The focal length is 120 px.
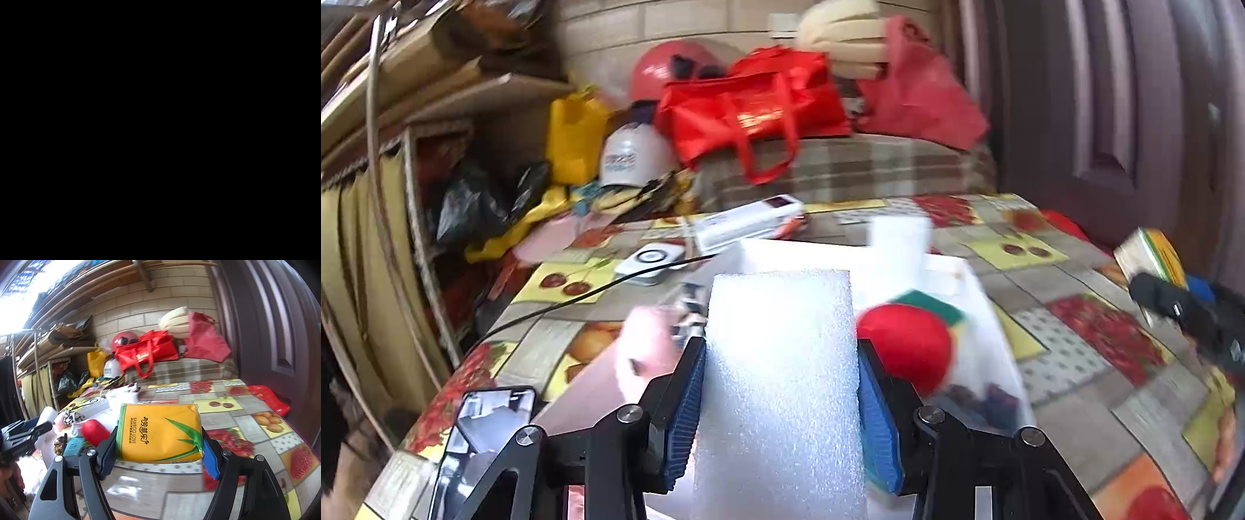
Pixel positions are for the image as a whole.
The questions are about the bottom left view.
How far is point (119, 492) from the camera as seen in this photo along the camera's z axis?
138mm

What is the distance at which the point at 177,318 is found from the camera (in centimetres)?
69.3

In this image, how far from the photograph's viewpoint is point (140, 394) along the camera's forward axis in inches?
22.64

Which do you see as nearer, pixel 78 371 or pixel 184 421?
pixel 184 421

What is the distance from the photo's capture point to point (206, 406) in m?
0.375

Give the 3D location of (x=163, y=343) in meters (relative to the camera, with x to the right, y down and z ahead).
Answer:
(0.028, -0.326, 0.722)

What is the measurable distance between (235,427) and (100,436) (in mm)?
300

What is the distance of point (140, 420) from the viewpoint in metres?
0.100

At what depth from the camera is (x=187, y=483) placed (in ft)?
0.486

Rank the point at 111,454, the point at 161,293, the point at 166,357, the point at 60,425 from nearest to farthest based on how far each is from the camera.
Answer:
the point at 111,454, the point at 60,425, the point at 166,357, the point at 161,293

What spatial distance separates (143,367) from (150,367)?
0.082 m

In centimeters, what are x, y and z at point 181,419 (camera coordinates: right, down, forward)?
(1.8, 2.0, 10.0)

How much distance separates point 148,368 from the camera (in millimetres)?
762

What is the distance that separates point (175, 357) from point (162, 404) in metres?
0.710

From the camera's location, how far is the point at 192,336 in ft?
2.170

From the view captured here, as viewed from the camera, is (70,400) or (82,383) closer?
(82,383)

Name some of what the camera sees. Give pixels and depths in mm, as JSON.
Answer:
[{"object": "tissue pack", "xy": [160, 432], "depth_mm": 94}]

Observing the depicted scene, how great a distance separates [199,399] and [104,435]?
13.41 inches
